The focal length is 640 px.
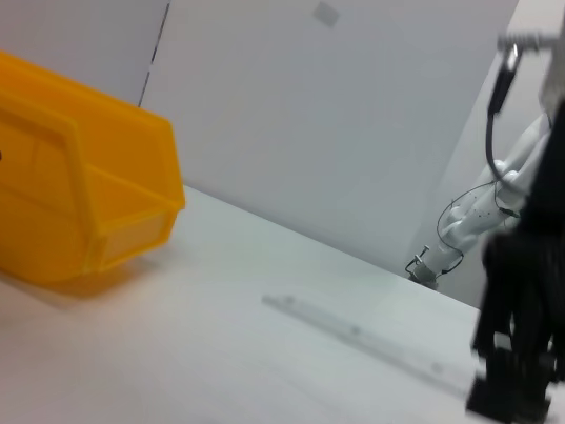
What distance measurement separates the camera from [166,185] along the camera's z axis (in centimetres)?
52.2

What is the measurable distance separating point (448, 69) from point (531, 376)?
0.566 m

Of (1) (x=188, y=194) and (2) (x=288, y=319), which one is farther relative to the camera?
(1) (x=188, y=194)

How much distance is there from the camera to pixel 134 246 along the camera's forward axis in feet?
1.537

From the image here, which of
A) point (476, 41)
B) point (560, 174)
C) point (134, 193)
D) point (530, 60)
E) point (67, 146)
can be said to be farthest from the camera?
point (530, 60)

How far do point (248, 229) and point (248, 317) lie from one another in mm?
248

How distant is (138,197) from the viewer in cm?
52.2

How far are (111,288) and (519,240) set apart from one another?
0.305m

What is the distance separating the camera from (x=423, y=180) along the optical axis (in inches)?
31.75

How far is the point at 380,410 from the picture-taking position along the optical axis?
1.455ft

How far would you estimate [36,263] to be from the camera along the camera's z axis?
0.423 meters

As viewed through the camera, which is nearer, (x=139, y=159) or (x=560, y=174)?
(x=560, y=174)

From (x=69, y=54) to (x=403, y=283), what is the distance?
45.5 cm

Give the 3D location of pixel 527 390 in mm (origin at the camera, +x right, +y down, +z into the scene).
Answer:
(102, 75, 271)

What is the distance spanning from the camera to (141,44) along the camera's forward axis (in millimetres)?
812

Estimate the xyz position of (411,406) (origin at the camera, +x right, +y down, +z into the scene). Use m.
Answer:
(0.094, 0.142, 0.468)

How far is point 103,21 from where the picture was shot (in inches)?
28.20

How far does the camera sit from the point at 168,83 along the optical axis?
83.9 centimetres

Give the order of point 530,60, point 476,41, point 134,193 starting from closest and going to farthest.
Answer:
point 134,193
point 476,41
point 530,60

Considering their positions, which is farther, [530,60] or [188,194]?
[530,60]

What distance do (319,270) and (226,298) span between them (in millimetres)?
186

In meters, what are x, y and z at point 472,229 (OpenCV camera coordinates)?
(0.575, 0.055, 1.968)

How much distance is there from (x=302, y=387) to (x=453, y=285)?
2343 mm
